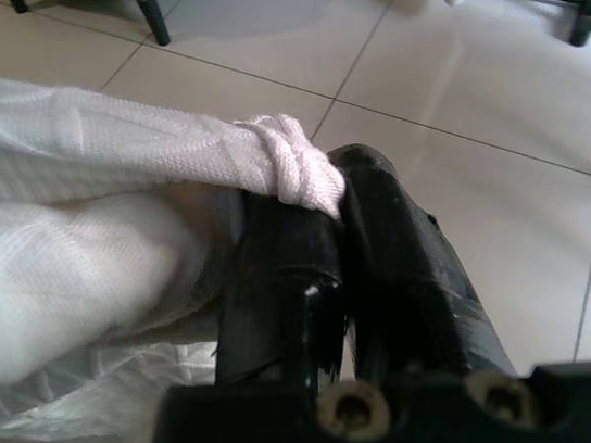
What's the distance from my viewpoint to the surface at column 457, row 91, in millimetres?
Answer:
906 millimetres.
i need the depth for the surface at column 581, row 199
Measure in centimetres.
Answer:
78.7 centimetres.
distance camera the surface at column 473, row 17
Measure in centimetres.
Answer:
100.1 centimetres.
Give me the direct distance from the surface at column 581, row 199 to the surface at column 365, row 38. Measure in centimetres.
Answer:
56.3 centimetres.
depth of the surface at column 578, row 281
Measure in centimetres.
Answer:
72.1 centimetres.
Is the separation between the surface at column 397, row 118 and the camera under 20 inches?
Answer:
No.
